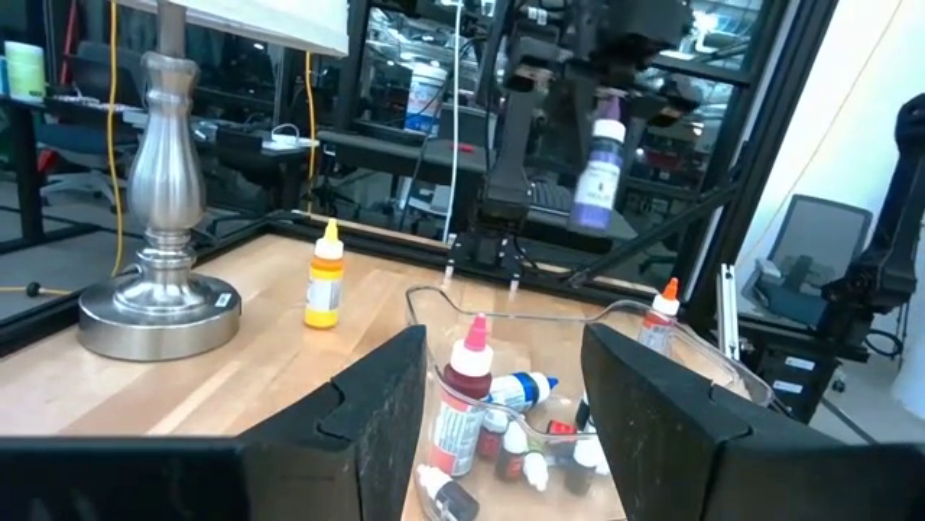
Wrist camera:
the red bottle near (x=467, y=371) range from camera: 0.31 m
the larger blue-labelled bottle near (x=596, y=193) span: 0.10 m
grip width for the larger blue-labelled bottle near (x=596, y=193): 0.03 m
